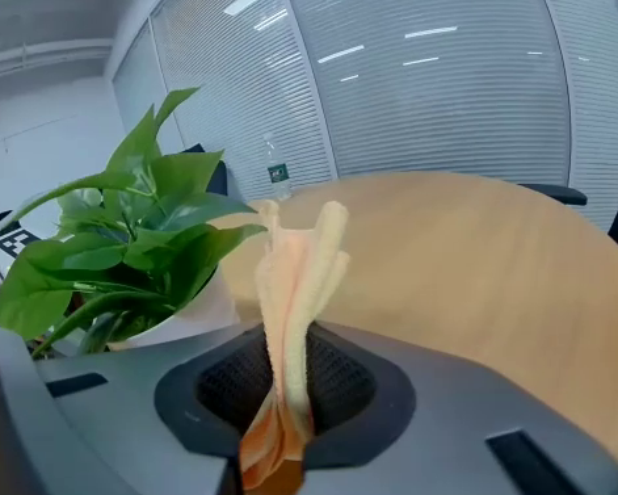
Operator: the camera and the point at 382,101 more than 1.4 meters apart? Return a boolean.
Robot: False
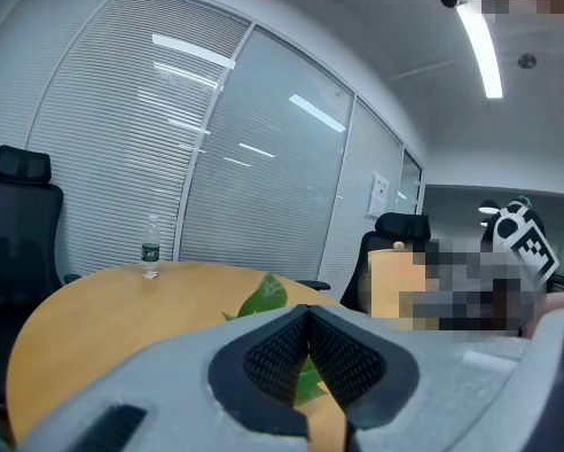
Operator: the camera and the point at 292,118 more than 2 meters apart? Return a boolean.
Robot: False
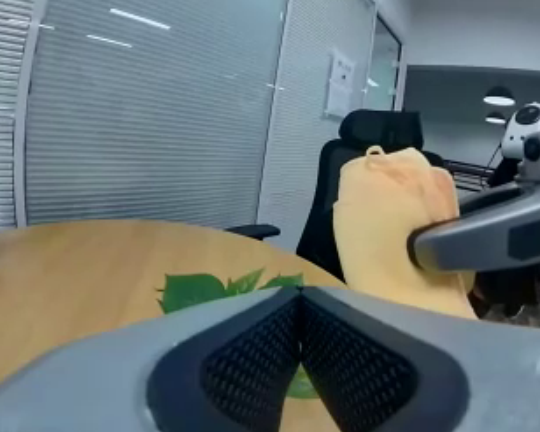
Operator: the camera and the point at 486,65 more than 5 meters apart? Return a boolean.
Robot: False
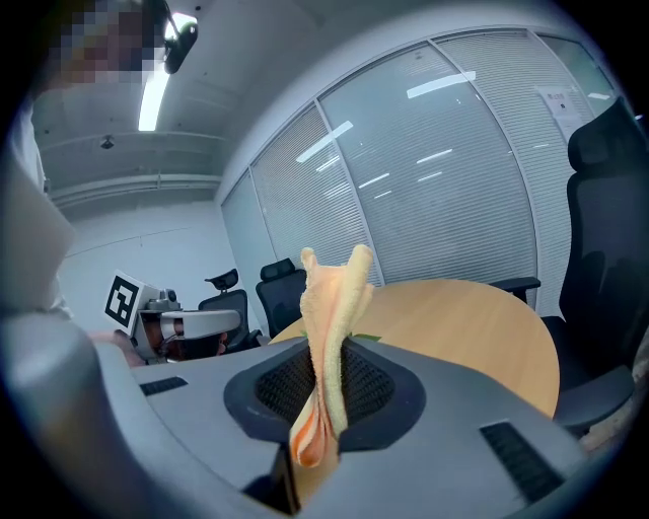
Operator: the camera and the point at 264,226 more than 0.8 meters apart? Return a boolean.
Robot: True
